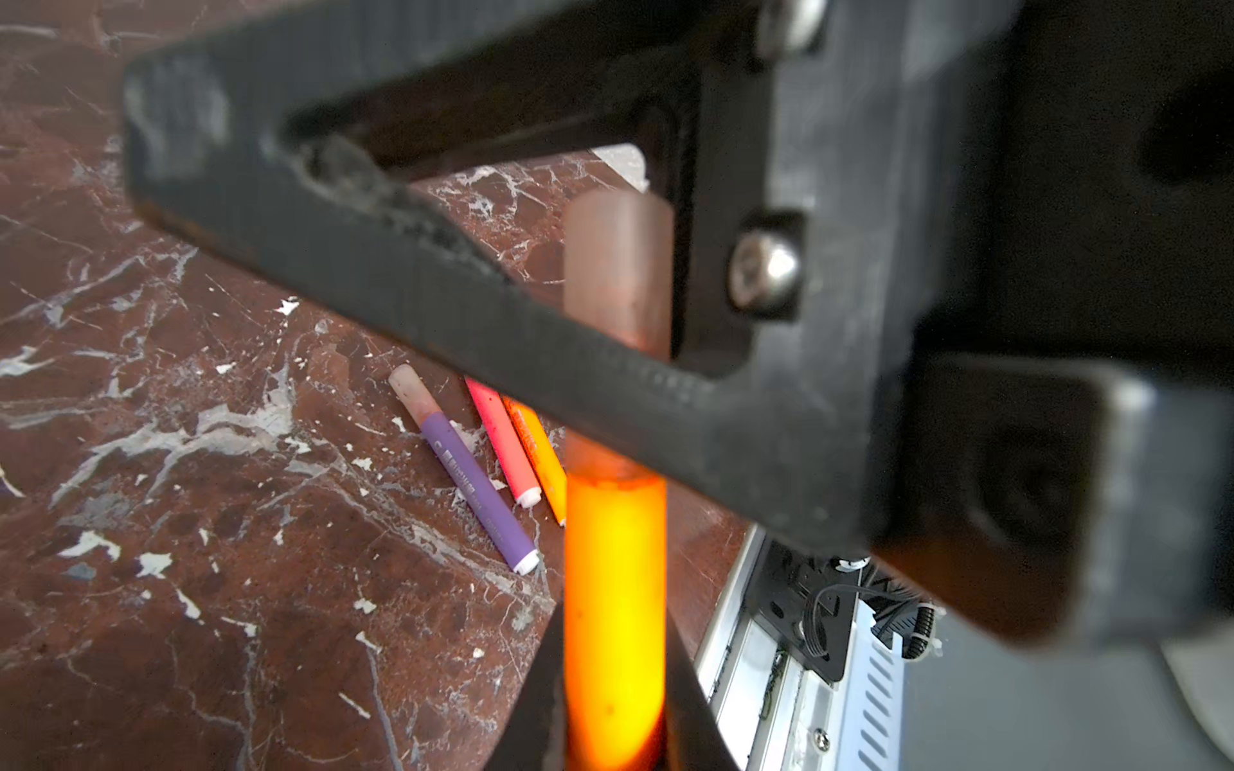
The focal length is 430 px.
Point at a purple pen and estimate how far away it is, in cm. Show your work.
Position in the image: (516, 547)
Endpoints: (396, 367), (531, 570)
Apparent size = √((531 - 396)² + (570 - 367)²) = 244 px
Real size ≈ 13.5 cm
Depth = focal length × real size / apparent size = 430 × 13.5 / 244 = 23.8 cm
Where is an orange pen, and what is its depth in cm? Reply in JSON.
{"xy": [632, 702], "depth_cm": 6.1}
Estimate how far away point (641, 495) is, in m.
0.06
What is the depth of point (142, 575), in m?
0.17
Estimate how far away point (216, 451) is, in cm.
20.9
